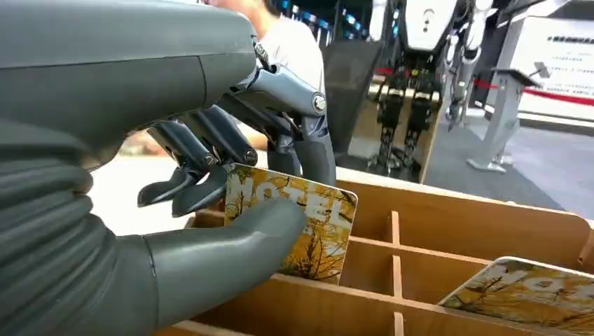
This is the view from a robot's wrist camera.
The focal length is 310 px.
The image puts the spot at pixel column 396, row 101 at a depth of 2.10 m.
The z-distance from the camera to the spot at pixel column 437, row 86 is 2.15 m.
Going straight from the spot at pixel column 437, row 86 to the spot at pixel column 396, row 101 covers 0.34 m.
